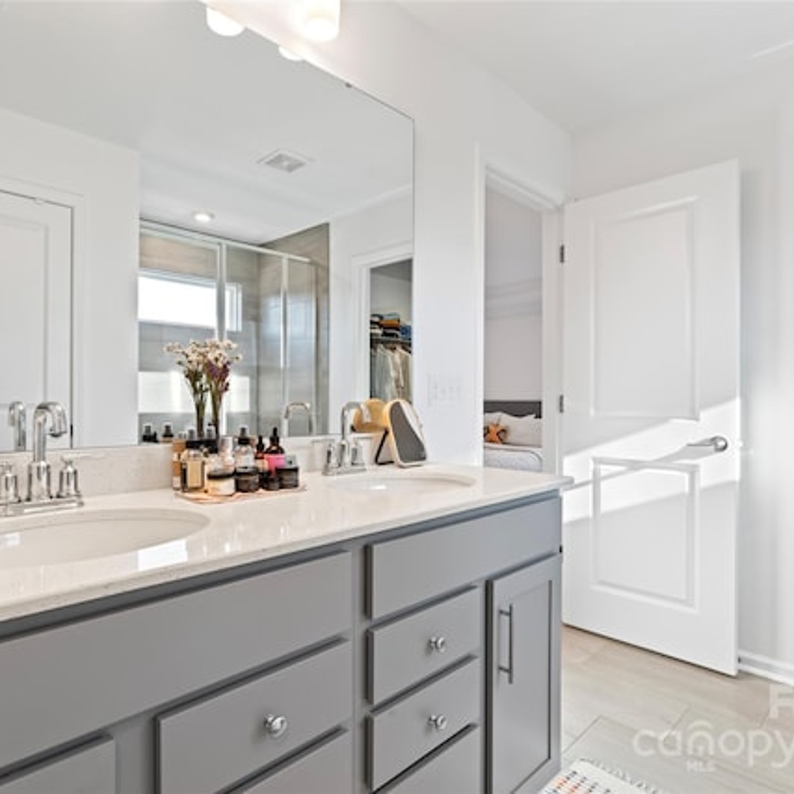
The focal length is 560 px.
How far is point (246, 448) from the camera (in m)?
1.342
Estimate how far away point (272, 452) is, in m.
1.422
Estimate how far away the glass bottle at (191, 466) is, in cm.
126.9
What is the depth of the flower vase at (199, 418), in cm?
143.4
